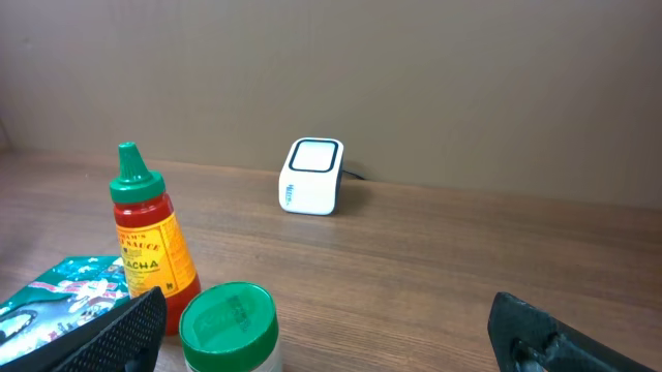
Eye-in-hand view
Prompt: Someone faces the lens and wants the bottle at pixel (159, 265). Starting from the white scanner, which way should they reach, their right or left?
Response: Right.

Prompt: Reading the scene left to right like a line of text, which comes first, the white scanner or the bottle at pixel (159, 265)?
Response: The bottle.

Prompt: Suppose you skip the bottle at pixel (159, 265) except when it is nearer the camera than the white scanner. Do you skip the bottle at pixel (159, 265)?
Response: No.

